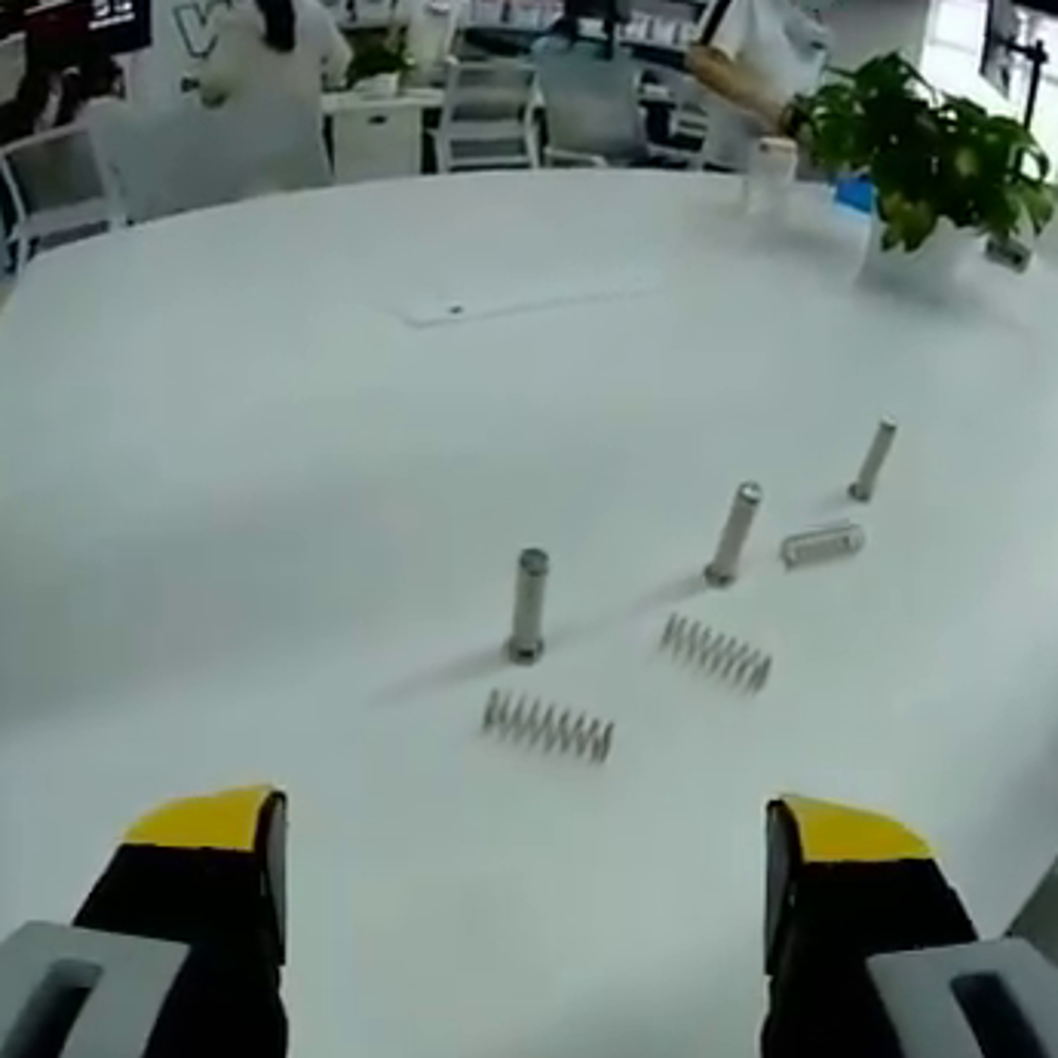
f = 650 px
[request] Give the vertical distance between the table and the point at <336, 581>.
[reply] 0.0 centimetres
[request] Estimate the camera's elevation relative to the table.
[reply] 23.3 centimetres
